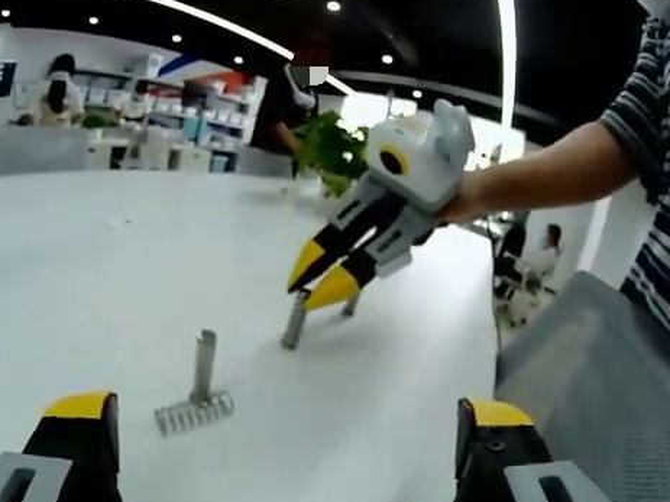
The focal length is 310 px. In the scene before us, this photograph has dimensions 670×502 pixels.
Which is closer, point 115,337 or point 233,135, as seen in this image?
point 115,337

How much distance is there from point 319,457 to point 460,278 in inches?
23.70

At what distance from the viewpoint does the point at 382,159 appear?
23.3 centimetres

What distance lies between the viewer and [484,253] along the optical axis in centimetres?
115.4

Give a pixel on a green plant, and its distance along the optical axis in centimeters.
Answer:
(333,149), 89.7 centimeters

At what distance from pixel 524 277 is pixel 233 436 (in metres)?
3.554

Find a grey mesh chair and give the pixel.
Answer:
[618,376]

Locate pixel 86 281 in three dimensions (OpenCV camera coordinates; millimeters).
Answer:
(-268, 32, 250)

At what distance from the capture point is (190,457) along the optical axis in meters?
0.134

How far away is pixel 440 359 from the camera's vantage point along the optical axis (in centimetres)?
32.3

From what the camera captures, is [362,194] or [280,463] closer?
[280,463]

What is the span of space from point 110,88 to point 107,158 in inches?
97.32

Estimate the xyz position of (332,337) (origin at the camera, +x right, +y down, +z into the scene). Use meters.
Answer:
(-0.002, 0.090, 0.311)

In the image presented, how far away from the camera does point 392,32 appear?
10.684 ft

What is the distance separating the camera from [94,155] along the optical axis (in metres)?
1.922

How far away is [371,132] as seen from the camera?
0.746 ft

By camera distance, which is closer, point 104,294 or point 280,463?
point 280,463

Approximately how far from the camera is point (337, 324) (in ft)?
1.120

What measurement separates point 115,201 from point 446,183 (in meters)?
0.648
